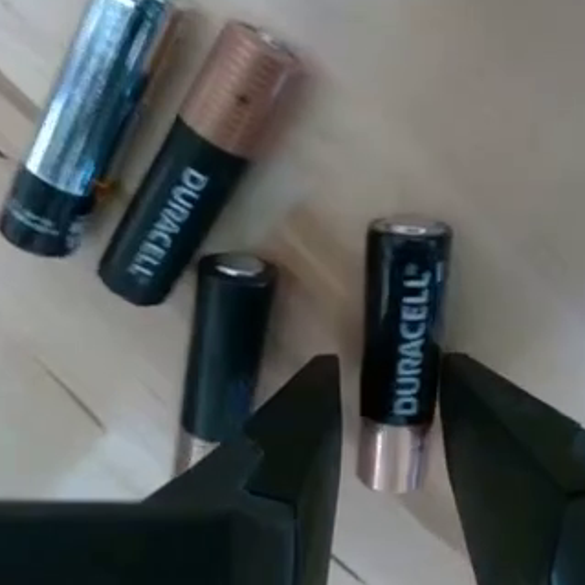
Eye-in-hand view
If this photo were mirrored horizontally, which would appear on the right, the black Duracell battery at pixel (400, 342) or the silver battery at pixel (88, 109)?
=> the silver battery
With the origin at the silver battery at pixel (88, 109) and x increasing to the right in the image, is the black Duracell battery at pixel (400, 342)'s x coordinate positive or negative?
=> positive
